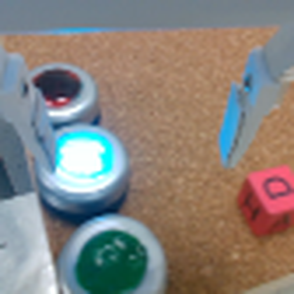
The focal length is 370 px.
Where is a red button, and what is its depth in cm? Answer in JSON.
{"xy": [64, 92], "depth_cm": 29.8}
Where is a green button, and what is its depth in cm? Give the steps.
Location: (113, 260)
Opposite edges: (61, 253), (162, 253)
Span in the image = 162 - 61 = 101 px
Real span ~ 6.3 cm
Distance from the camera = focal length * real span / span in the image = 370 * 6.3 / 101 = 23.1 cm
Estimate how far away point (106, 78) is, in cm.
37.1
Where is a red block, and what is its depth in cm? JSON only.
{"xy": [271, 197], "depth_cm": 26.2}
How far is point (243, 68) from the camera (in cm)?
39.6
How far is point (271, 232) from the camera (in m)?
0.279
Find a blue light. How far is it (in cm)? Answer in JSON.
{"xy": [85, 166], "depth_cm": 25.5}
